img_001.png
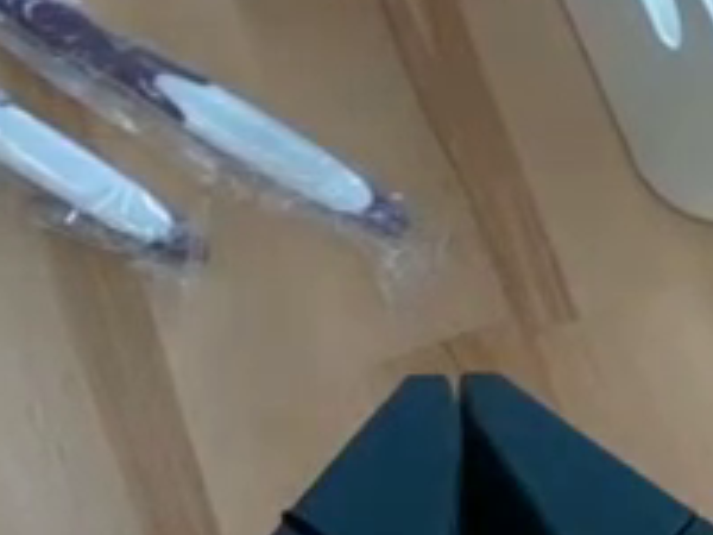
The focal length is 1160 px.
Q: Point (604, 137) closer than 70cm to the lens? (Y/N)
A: Y.
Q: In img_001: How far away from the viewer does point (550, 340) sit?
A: 28.9cm.
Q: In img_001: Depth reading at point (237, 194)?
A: 29.0cm.
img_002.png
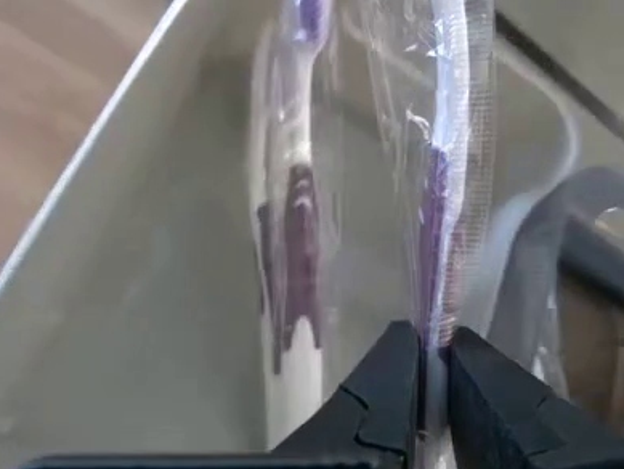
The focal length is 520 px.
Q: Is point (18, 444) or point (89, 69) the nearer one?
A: Point (18, 444).
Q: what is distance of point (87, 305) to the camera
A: 18.9cm.
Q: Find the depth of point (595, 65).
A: 159.2cm.
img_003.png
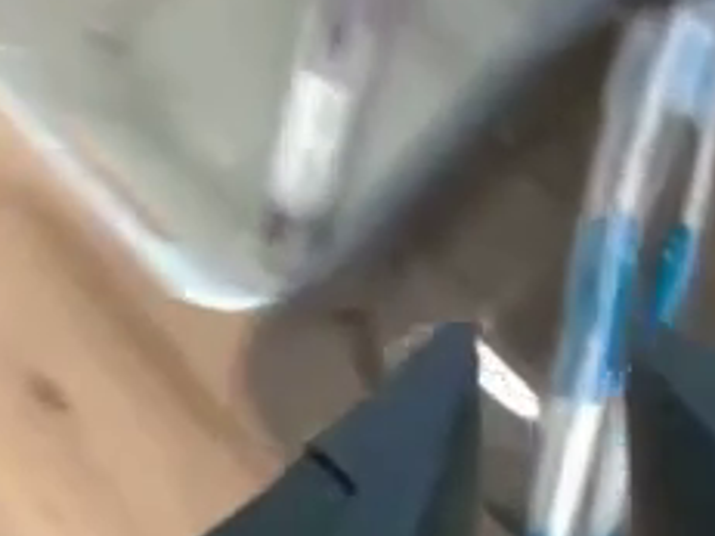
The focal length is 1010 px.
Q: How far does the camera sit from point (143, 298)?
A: 38.3cm.
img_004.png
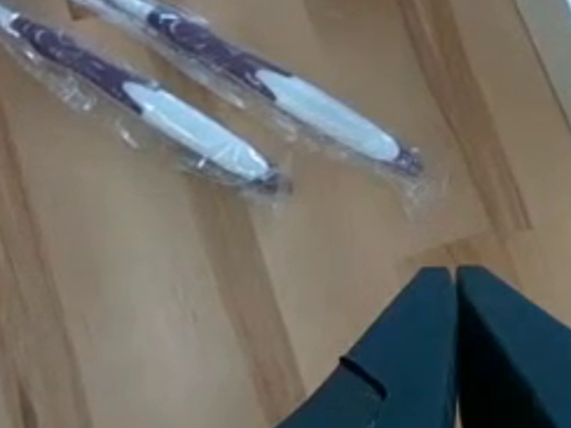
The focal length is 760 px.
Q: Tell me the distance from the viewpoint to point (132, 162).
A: 29.6cm.
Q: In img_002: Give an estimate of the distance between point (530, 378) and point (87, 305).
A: 15.8cm.
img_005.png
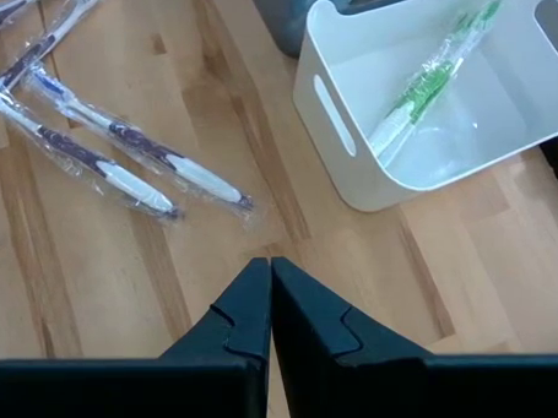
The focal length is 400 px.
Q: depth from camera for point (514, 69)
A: 34.1cm.
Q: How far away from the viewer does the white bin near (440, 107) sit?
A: 33.9cm.
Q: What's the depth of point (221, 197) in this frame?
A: 28.5cm.
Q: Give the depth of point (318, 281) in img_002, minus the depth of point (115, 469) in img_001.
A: -6.0cm.
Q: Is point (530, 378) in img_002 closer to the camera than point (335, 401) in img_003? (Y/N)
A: Y.
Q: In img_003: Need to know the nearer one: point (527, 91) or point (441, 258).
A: Point (527, 91).
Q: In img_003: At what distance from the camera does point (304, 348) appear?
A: 36.5cm.
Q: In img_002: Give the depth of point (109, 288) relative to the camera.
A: 19.2cm.
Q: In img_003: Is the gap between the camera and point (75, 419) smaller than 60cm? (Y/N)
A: Y.
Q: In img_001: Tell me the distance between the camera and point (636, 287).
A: 29.5cm.
